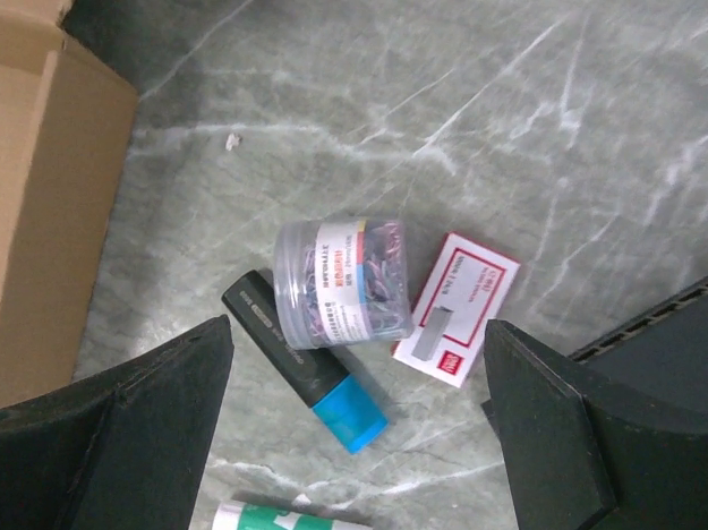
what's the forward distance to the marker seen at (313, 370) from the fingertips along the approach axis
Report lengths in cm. 3.7 cm
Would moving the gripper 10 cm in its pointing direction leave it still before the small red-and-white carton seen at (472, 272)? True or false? False
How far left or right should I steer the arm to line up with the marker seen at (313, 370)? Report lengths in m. 0.026 m left
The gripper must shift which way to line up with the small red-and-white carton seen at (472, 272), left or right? Right
